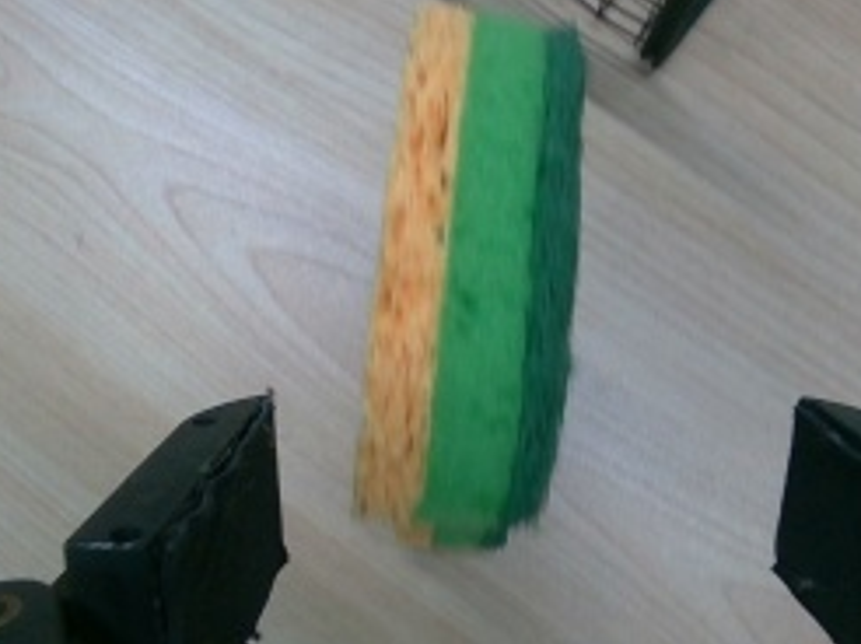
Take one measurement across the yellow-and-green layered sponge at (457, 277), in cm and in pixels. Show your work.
Actual span ≈ 2.7 cm
Opposite edges: (381, 269), (572, 290)
Span in pixels = √((572 − 381)² + (290 − 269)²) = 192 px
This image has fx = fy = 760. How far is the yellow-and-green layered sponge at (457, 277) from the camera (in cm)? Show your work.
Distance from the camera = focal length × actual span ÷ span in pixels = 760 × 2.7 ÷ 192 = 10.7 cm
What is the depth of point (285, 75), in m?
0.204
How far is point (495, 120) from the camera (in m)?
0.106
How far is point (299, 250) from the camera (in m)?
0.197
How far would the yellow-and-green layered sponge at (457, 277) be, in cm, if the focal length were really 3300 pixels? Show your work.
Distance from the camera = focal length × actual span ÷ span in pixels = 3300 × 2.7 ÷ 192 = 46.4 cm
